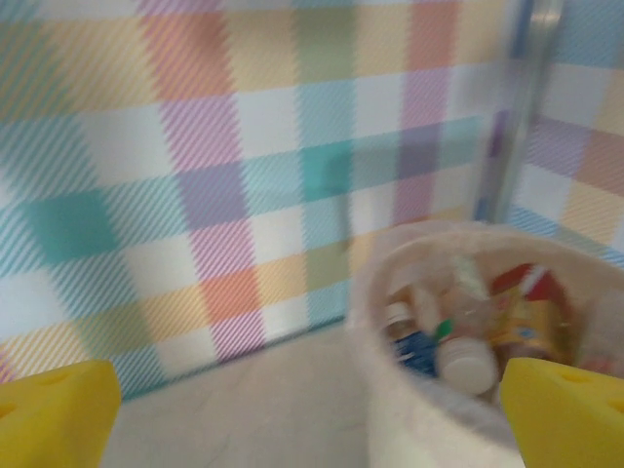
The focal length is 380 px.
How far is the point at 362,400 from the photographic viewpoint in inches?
22.93

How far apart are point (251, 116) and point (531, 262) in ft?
1.23

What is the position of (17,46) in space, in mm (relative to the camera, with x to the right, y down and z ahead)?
(-278, -181, 364)

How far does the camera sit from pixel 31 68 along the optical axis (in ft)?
1.23

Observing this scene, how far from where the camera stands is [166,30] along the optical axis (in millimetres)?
409

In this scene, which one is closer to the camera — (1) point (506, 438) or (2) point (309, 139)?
(1) point (506, 438)

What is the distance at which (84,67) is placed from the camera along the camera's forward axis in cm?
39.4

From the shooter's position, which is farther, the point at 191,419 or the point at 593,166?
the point at 593,166

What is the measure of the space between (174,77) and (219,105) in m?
0.06

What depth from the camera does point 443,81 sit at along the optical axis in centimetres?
59.9

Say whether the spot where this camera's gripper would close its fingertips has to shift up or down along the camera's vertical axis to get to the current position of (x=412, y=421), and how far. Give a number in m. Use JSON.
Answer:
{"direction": "down", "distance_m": 0.089}

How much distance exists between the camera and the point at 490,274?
438mm

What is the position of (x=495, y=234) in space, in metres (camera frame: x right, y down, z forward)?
(0.208, -0.001, 0.418)

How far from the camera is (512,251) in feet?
1.37

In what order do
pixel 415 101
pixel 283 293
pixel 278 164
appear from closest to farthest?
pixel 278 164 < pixel 415 101 < pixel 283 293

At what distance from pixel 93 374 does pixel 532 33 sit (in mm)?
768

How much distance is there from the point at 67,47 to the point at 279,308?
18.51 inches

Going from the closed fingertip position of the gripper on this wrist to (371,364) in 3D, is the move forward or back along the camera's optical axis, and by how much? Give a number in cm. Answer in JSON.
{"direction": "forward", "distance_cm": 19.0}

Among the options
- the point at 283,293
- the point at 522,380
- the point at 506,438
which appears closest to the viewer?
the point at 522,380

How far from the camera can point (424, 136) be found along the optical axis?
63.5cm

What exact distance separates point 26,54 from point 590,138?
768 mm

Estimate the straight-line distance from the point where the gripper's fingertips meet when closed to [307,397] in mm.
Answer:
542

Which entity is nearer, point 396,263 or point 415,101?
point 396,263

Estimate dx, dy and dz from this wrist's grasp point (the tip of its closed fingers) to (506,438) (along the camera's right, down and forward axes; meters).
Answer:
(0.113, 0.081, 0.124)

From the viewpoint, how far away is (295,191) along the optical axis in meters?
0.57

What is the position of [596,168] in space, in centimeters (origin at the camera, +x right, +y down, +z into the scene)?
(46.8, -10.8, 61.2)

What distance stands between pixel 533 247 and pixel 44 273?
0.57 m
